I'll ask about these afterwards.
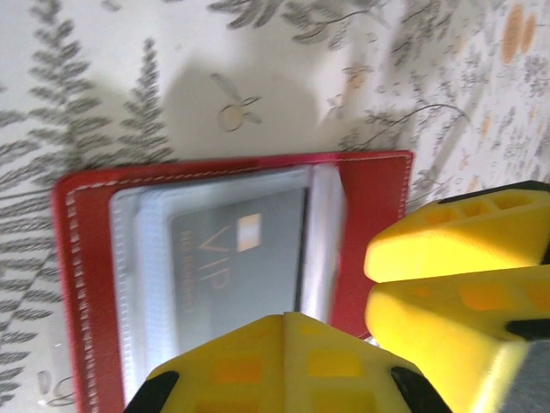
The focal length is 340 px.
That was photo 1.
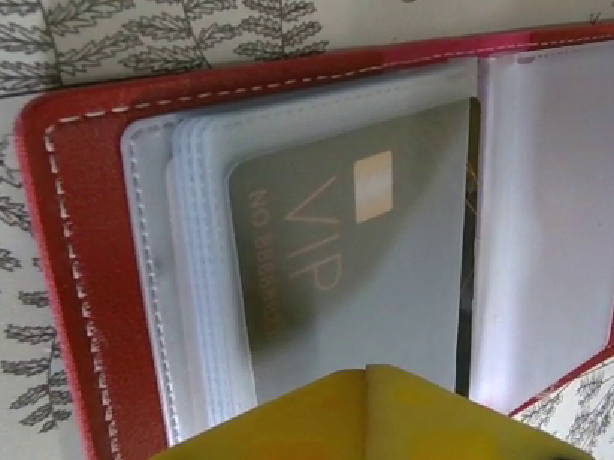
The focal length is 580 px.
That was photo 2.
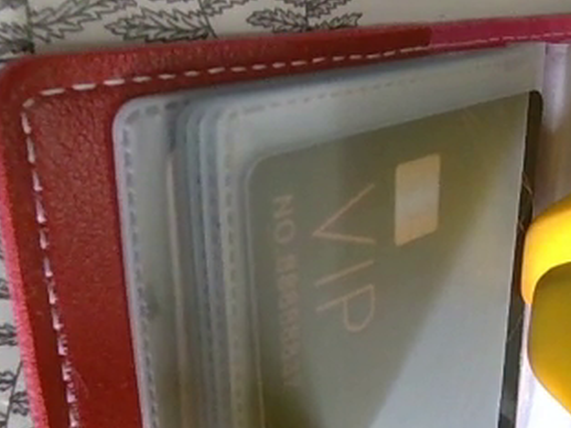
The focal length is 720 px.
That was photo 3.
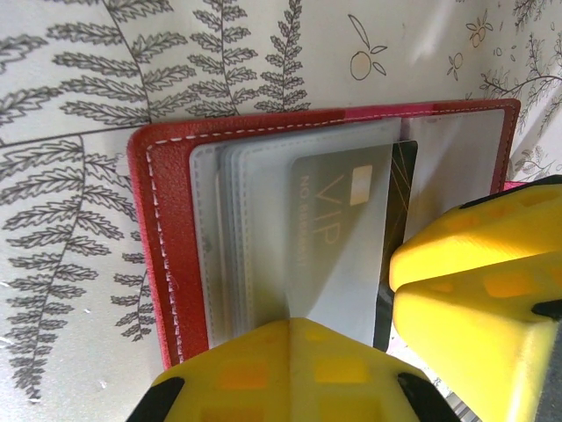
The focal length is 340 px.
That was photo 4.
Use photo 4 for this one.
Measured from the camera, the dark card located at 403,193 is twelve centimetres away.
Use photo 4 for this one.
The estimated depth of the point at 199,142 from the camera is seven centimetres.
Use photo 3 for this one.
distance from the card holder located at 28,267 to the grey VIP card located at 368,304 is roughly five centimetres
